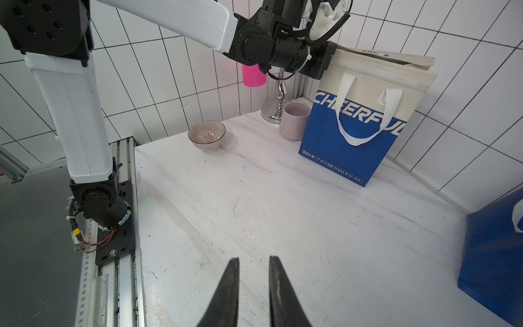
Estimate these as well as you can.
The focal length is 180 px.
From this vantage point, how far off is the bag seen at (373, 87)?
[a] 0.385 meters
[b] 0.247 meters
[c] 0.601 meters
[a]
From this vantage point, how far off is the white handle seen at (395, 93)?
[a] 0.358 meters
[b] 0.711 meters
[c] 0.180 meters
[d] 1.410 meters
[a]
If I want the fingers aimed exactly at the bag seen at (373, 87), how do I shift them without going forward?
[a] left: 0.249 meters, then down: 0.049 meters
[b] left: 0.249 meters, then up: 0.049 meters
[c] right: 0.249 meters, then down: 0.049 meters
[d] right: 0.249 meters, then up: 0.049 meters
[d]
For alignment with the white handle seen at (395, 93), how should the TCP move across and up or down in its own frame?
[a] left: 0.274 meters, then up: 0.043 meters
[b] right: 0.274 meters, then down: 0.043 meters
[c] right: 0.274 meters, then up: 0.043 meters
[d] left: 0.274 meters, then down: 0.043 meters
[c]
